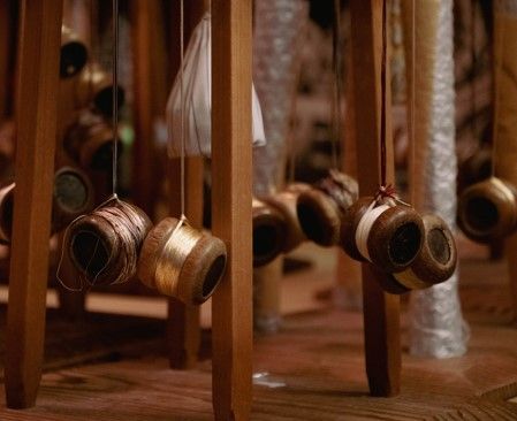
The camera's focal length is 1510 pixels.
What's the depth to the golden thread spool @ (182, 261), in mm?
1055

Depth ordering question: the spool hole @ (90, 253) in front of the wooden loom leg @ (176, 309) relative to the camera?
Yes

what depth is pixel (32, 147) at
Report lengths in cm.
114.4

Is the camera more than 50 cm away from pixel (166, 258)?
Yes

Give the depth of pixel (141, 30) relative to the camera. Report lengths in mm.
1742

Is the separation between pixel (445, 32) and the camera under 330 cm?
Yes

